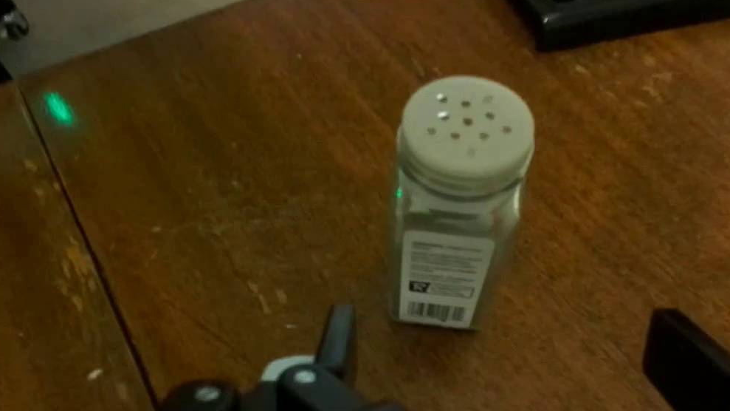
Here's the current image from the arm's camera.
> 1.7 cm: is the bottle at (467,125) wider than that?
yes
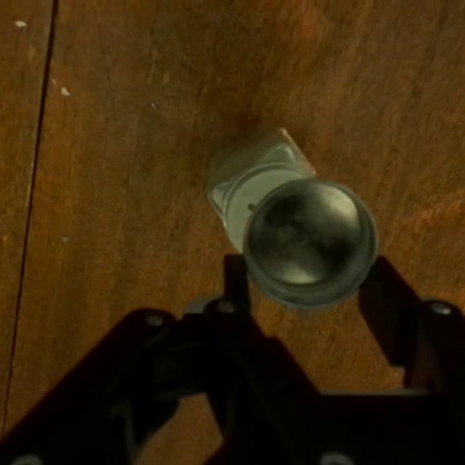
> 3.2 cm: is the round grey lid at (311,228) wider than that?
yes
